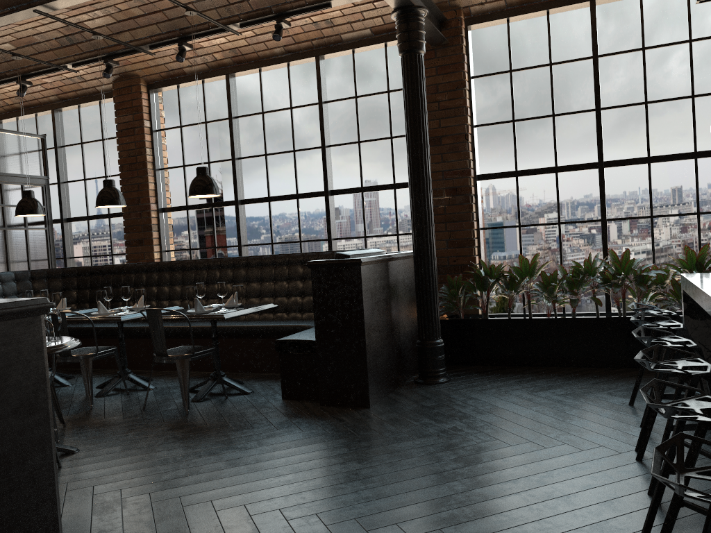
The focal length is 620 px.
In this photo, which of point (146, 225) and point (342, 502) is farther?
point (146, 225)

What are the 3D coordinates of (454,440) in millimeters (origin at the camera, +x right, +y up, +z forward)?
(617, -1085, 3841)

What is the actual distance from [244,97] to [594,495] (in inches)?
240

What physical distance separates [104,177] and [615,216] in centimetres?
650

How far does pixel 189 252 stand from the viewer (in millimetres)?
7957

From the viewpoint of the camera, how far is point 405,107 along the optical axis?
539 cm

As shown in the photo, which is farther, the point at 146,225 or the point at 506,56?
the point at 146,225

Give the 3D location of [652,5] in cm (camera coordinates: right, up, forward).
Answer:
(277, 243, 574)

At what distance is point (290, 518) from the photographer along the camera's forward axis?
288 cm

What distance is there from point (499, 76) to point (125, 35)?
153 inches

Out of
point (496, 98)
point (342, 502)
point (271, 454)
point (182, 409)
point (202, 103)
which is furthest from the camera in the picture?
point (202, 103)

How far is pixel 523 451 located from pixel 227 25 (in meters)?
4.78

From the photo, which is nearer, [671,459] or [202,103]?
[671,459]

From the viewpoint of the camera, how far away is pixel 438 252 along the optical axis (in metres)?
6.47

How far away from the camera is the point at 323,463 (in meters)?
3.60

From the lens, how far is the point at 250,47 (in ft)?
23.4

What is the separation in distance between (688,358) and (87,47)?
21.2 ft

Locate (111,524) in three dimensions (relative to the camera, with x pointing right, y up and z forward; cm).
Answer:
(-117, -124, 296)

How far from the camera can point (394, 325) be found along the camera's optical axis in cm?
531

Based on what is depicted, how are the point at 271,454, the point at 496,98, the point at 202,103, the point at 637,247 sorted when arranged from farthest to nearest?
the point at 202,103, the point at 496,98, the point at 637,247, the point at 271,454

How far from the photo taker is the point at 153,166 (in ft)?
26.3

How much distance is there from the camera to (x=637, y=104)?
5.83 meters

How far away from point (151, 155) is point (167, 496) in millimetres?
5693
